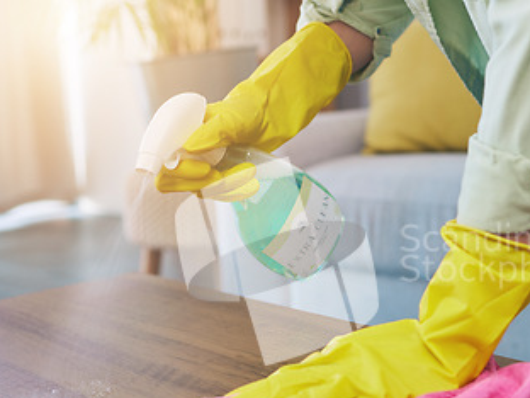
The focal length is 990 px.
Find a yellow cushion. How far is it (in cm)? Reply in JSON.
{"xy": [418, 101], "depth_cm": 192.2}
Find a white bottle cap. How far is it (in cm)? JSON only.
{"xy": [170, 130], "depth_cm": 84.9}
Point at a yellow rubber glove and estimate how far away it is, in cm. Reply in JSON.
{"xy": [398, 347], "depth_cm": 82.6}
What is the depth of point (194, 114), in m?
0.871
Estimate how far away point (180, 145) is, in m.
0.857
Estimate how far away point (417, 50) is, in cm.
197.0
